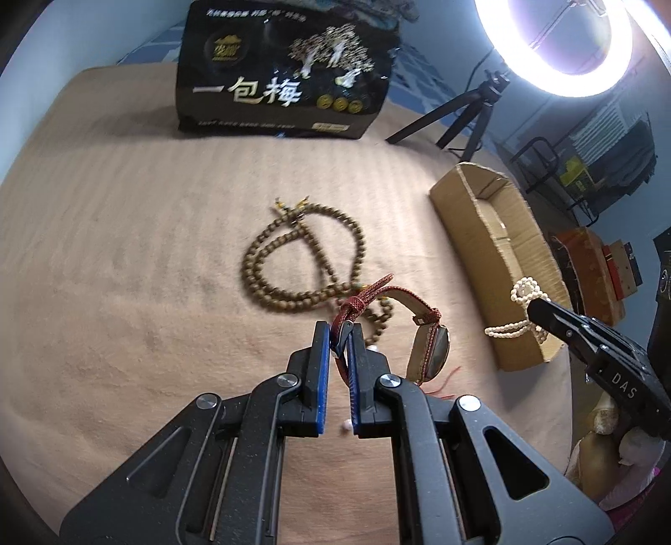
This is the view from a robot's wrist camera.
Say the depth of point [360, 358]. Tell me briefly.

9.1 cm, roughly.

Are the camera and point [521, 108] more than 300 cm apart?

no

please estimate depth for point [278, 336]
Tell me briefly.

18.1 cm from the camera.

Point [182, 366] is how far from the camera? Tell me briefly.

14.5 cm from the camera.

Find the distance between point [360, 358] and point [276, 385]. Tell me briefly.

roughly 3.2 cm

